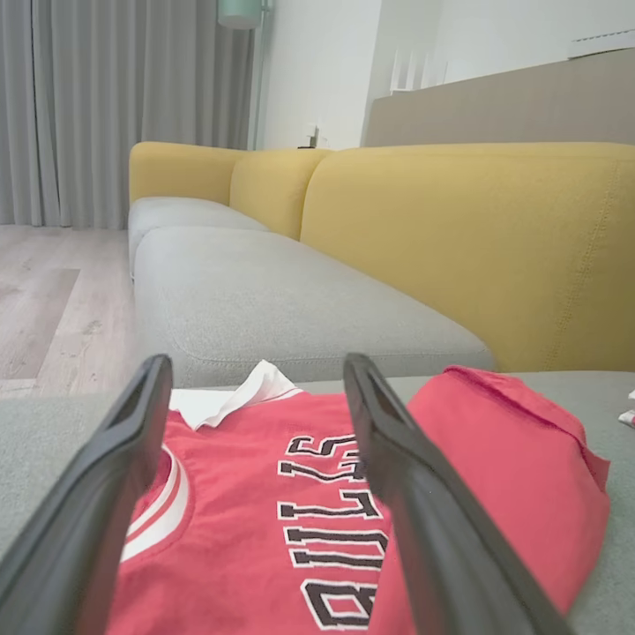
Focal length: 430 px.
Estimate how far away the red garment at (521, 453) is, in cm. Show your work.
Actual size ≈ 17.2 cm
Endpoints: (456, 367), (598, 554)
Size in the image = √((598 - 456)² + (554 - 367)²) = 235 px
Distance from the camera = focal length × actual size / size in the image = 430 × 17.2 / 235 = 31.5 cm
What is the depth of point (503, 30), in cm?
139.3
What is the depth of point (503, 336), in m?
0.750
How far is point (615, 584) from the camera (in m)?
0.225
